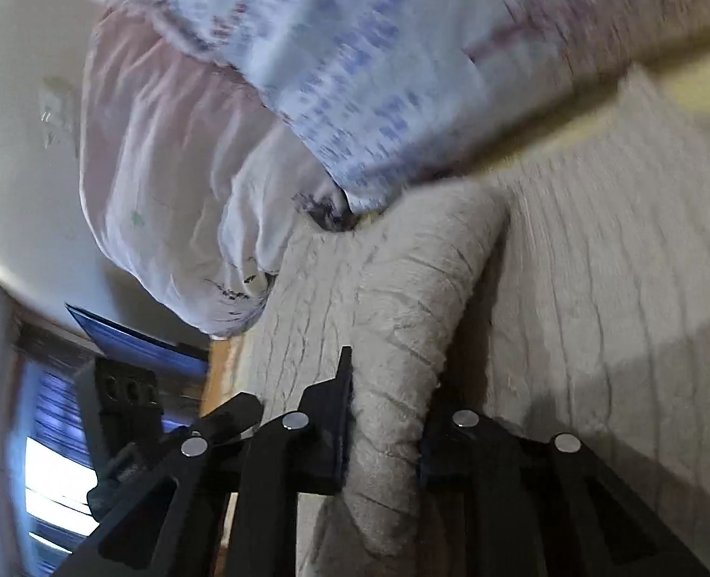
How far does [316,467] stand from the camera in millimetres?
72

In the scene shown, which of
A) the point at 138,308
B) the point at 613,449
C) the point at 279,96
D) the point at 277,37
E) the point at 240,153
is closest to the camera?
the point at 613,449

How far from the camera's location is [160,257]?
0.36 m

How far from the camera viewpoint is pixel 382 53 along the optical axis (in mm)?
127

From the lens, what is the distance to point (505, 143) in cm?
15.5

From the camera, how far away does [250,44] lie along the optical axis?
16.2 centimetres

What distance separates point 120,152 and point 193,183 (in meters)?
0.10

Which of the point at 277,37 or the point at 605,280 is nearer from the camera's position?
the point at 605,280

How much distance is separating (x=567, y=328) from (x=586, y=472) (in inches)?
2.09

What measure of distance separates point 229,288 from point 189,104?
23.7cm

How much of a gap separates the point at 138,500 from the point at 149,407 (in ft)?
0.72

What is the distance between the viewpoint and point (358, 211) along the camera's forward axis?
24.8 centimetres

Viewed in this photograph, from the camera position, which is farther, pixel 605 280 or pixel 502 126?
pixel 502 126

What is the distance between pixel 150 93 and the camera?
8.55 inches

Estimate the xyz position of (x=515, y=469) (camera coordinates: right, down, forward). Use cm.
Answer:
(3.4, 4.1, 6.0)

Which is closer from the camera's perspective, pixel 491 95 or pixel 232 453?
pixel 232 453

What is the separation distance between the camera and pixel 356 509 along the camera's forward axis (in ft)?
0.24

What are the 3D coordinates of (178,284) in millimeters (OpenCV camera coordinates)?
(-239, -2, 405)

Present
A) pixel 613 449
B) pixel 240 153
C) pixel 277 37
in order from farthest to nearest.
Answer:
1. pixel 240 153
2. pixel 277 37
3. pixel 613 449

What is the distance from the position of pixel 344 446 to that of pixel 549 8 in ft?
0.55

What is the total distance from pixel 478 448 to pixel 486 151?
15.3 cm

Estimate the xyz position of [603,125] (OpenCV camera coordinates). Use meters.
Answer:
(0.111, -0.073, 0.106)

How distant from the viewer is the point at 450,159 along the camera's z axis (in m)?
0.17
